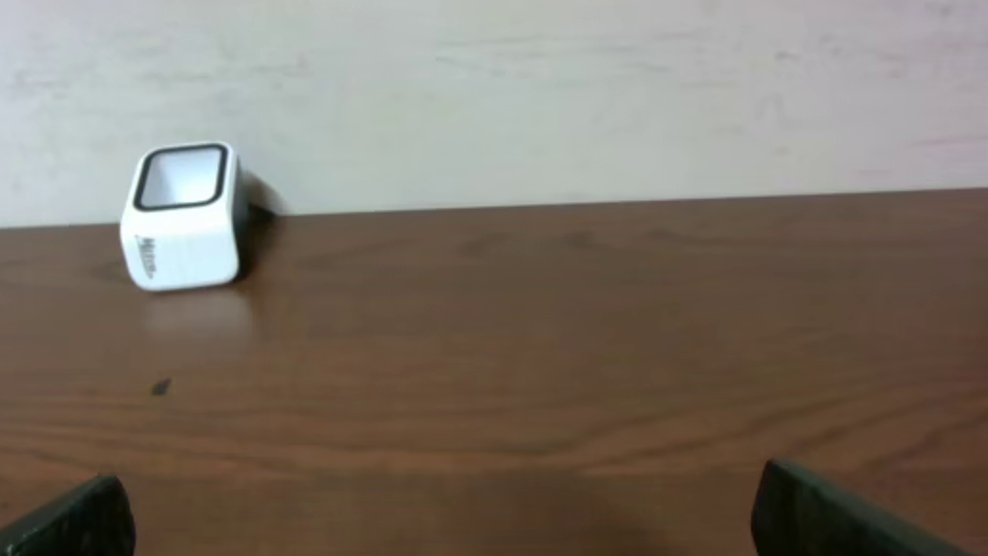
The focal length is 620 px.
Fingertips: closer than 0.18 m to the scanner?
no
